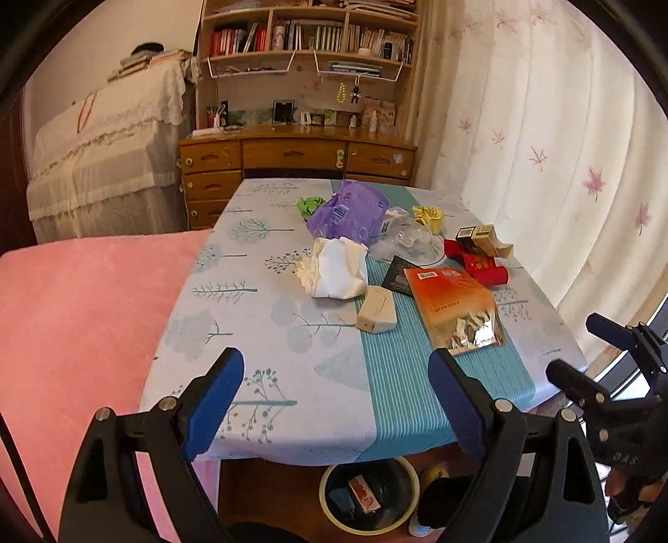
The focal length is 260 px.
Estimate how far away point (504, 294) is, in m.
0.387
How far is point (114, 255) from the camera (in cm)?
56.4
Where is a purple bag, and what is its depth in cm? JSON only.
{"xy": [348, 213], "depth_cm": 39.9}
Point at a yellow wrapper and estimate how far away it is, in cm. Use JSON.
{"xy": [427, 215], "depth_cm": 50.8}
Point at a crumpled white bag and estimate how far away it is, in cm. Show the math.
Location: (337, 272)
Edge pixels: (293, 270), (366, 268)
Size in pixels = sqrt((366 - 293)**2 + (270 - 268)**2) = 73 px
Physical size ~ 9.6 cm
Depth = focal length * physical size / size in pixels = 260 * 9.6 / 73 = 34.2 cm
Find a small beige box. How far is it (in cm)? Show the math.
Location: (375, 311)
Edge pixels: (361, 305), (397, 318)
Size in pixels = sqrt((397 - 361)**2 + (318 - 305)**2) = 38 px
Physical size ~ 4.6 cm
Depth = focal length * physical size / size in pixels = 260 * 4.6 / 38 = 31.5 cm
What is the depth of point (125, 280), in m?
0.496
